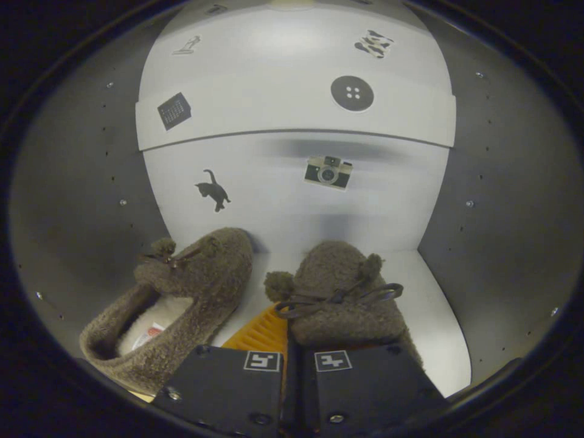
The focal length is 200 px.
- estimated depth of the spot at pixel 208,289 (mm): 127
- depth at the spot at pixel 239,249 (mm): 187
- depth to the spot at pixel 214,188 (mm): 199
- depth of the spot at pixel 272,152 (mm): 174
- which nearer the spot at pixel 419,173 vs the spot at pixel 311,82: spot at pixel 311,82
